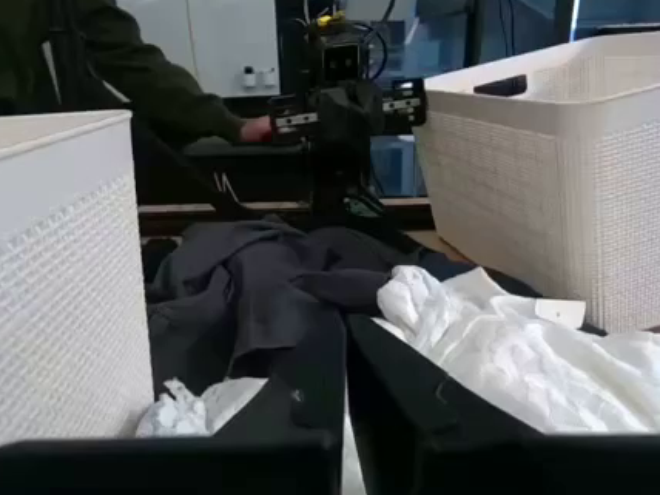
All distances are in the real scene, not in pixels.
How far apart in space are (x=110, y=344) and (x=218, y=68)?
3415 millimetres

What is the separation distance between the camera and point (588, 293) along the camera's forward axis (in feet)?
1.427

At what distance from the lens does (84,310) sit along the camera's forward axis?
0.213m

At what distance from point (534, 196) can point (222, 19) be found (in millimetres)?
3284

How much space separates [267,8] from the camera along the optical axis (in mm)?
3250

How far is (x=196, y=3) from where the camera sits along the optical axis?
3212 mm

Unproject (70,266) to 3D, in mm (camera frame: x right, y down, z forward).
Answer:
(-108, 8, 201)

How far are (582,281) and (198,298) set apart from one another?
0.319m

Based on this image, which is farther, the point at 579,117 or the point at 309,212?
the point at 309,212

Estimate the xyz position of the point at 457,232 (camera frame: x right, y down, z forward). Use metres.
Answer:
(0.162, -0.020, 0.653)

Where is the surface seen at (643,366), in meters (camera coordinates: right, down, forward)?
(0.169, 0.064, 0.277)

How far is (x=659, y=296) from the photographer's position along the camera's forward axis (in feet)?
1.459

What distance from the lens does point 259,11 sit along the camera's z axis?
3.253 m

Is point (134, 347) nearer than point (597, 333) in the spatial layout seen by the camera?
Yes

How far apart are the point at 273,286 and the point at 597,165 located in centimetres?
26.3

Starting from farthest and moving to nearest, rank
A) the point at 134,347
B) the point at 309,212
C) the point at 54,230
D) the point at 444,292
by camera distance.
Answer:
1. the point at 309,212
2. the point at 444,292
3. the point at 134,347
4. the point at 54,230

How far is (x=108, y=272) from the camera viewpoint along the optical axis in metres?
0.233

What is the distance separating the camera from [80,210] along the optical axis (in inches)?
8.14

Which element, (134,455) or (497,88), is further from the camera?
(497,88)

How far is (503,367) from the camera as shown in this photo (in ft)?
0.912

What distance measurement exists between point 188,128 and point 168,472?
74.7 centimetres

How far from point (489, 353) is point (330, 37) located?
1.460 feet

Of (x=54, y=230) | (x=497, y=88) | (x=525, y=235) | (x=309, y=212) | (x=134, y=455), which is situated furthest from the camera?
(x=309, y=212)
